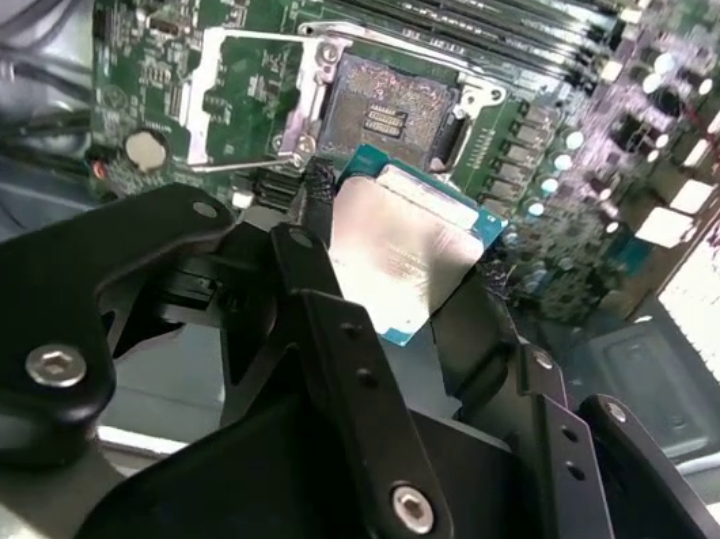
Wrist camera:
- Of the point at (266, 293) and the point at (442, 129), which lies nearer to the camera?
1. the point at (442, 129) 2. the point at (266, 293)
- 2
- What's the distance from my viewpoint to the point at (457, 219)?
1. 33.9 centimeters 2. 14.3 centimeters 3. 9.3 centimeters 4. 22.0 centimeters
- 2
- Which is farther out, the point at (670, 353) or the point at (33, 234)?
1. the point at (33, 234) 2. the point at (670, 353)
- 2
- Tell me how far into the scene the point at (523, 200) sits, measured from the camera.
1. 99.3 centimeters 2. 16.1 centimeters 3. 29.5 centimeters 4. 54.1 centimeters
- 3
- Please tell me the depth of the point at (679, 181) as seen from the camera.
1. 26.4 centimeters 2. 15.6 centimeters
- 1
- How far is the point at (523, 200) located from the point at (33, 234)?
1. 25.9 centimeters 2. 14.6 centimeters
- 1
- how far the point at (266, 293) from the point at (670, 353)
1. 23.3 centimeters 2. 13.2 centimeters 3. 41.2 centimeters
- 1
